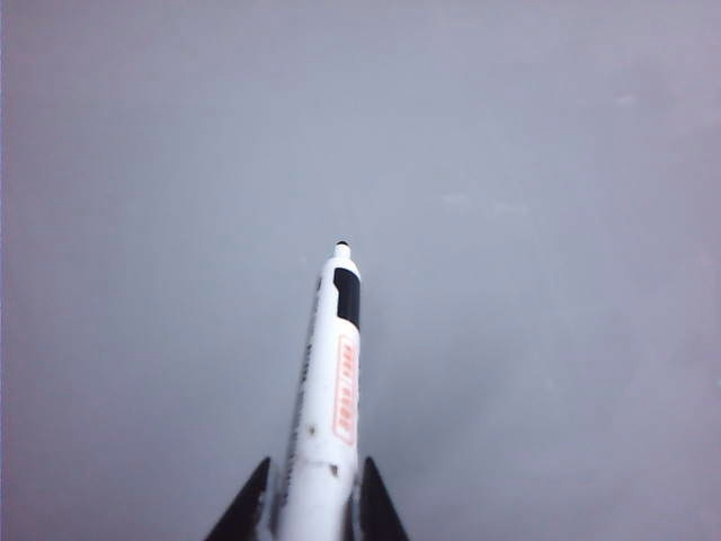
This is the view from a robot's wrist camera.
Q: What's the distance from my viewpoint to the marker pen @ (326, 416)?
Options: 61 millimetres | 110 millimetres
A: 110 millimetres
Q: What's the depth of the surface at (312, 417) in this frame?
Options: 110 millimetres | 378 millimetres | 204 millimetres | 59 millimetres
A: 110 millimetres
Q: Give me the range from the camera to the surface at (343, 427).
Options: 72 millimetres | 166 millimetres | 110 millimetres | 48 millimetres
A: 110 millimetres
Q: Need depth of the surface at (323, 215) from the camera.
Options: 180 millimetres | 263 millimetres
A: 263 millimetres
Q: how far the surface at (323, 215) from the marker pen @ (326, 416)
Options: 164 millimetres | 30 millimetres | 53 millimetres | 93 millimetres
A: 164 millimetres
